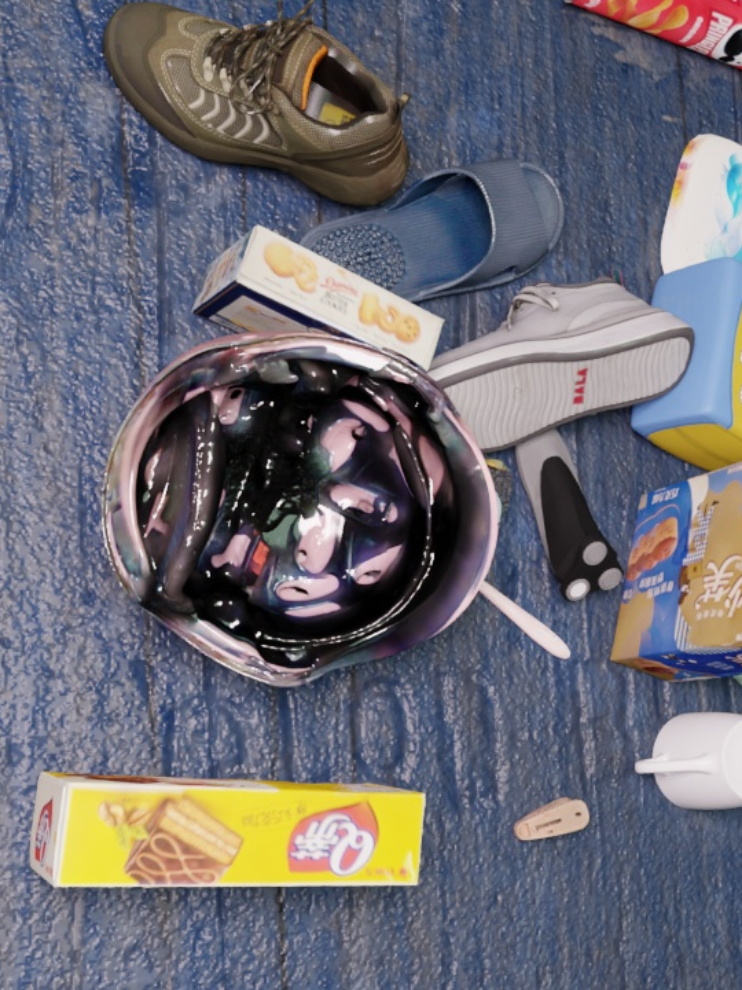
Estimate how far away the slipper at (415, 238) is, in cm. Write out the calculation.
Edges: (303, 245), (559, 192)
Actual span parallel to the image plane ≈ 21.0 cm
Span in the image = √((559 − 303)² + (245 − 192)²) = 261 px
Focal length ≈ 1260 px
Distance from the camera = focal length × actual span ÷ span in the image = 1260 × 21.0 ÷ 261 = 101.4 cm
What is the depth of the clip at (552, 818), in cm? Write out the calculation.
Edges: (513, 826), (589, 811)
Actual span parallel to the image plane ≈ 6.1 cm
Span in the image = √((589 − 513)² + (826 − 811)²) = 77 px
Distance from the camera = focal length × actual span ÷ span in the image = 1260 × 6.1 ÷ 77 = 99.8 cm
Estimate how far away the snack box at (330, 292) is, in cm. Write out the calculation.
Edges: (211, 263), (435, 351)
Actual span parallel to the image plane ≈ 17.1 cm
Span in the image = √((435 − 211)² + (351 − 263)²) = 241 px
Distance from the camera = focal length × actual span ÷ span in the image = 1260 × 17.1 ÷ 241 = 89.4 cm
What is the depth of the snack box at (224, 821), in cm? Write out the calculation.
Edges: (30, 828), (421, 843)
Actual span parallel to the image plane ≈ 25.5 cm
Span in the image = √((421 − 30)² + (843 − 828)²) = 391 px
Distance from the camera = focal length × actual span ÷ span in the image = 1260 × 25.5 ÷ 391 = 82.2 cm
